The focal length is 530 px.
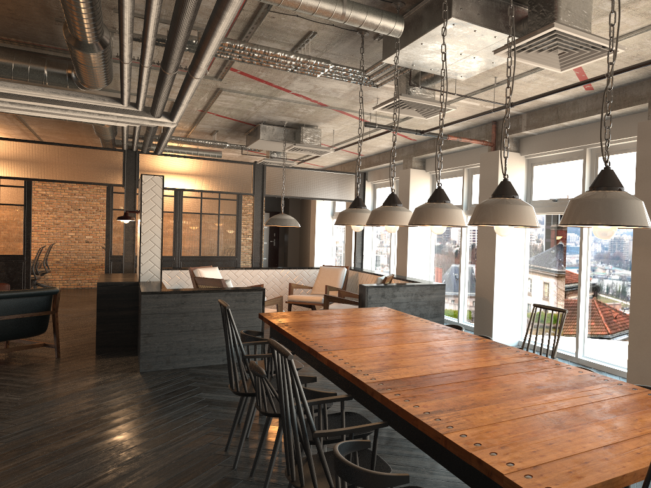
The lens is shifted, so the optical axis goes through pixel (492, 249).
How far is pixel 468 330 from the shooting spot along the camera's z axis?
27.7 ft

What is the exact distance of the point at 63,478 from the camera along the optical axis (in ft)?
10.2

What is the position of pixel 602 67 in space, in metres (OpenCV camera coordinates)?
(1.00, -1.68, 4.86)

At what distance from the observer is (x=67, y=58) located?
4852mm

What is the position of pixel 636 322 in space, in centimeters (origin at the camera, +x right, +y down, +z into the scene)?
(140, 71, 515)

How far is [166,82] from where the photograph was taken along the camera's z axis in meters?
4.43

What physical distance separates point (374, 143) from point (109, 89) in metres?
4.02

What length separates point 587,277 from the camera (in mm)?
6445

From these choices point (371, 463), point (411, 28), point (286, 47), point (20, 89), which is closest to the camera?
point (371, 463)

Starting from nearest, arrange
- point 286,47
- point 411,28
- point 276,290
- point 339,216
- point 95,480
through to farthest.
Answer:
point 95,480, point 411,28, point 339,216, point 286,47, point 276,290

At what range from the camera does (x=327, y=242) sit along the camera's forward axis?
14.2m

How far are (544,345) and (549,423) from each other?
5.09 m

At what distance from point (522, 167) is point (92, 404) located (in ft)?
17.5

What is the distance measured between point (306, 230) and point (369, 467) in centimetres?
1449

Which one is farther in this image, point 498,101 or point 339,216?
point 498,101

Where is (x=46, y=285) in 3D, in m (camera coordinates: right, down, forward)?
(-9.55, 0.78, 11.30)

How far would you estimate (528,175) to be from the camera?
7420 mm

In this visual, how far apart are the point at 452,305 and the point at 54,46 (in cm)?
609

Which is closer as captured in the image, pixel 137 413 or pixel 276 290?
pixel 137 413

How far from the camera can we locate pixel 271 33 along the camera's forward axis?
14.2 feet

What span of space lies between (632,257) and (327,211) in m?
10.8

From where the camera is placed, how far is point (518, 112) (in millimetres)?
6723

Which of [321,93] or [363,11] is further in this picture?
[321,93]
